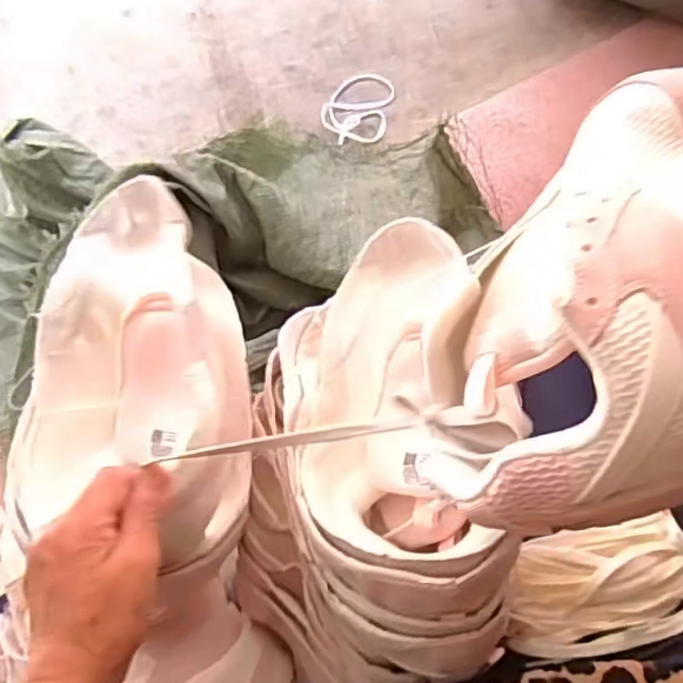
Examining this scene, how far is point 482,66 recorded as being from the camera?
1191 mm

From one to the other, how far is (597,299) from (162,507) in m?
0.263

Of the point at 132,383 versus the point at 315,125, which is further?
the point at 315,125

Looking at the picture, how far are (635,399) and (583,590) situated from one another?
0.276m

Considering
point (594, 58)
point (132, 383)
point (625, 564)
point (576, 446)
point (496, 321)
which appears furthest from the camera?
point (594, 58)

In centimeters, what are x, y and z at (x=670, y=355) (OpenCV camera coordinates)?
(10.9, 0.5, 21.5)

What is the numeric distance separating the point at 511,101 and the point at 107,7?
2.594 feet

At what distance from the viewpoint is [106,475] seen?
0.373 m

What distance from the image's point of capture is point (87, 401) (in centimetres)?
49.2

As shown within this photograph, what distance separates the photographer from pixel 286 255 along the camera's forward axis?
2.513 ft

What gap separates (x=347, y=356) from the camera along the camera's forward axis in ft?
1.639

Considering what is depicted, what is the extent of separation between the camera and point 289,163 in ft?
3.079

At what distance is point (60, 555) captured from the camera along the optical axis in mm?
338

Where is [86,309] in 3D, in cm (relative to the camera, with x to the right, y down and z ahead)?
(-17.3, -2.2, 48.8)

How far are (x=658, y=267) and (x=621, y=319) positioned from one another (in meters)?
0.023

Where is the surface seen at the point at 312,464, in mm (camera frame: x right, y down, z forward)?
(-18, 83, 463)

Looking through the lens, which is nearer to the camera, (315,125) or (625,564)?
(625,564)

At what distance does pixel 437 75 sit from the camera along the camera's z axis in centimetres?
118.8

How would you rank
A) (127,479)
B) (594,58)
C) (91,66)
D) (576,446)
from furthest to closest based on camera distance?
(91,66) → (594,58) → (127,479) → (576,446)

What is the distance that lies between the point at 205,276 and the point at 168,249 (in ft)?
0.277

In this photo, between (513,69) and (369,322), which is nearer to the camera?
(369,322)

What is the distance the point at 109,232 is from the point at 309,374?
16.8cm

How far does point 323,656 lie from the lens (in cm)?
48.2
